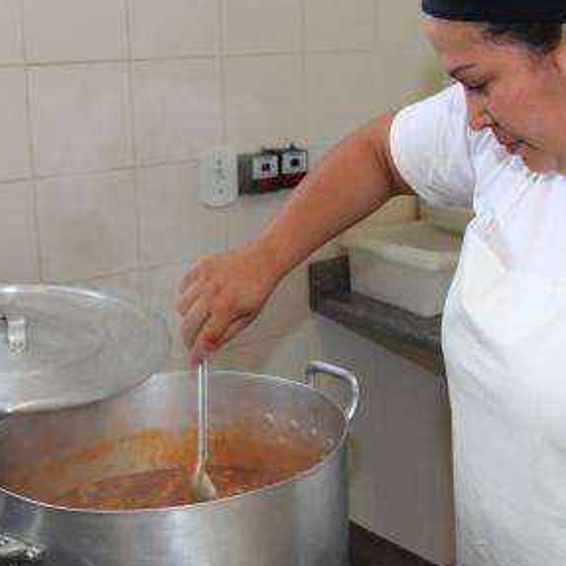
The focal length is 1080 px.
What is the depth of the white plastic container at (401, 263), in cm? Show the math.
Endpoints: (340, 242), (462, 242)
Physical size ≈ 21.9 cm
Size in pixels = 462 − 340 = 122 px
Depth = focal length × physical size / size in pixels = 1080 × 21.9 / 122 = 193.9 cm
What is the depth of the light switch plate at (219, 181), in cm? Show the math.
Endpoints: (219, 146), (219, 207)
Physical size ≈ 10.1 cm
Size in pixels = 207 − 146 = 61 px
Depth = focal length × physical size / size in pixels = 1080 × 10.1 / 61 = 178.8 cm
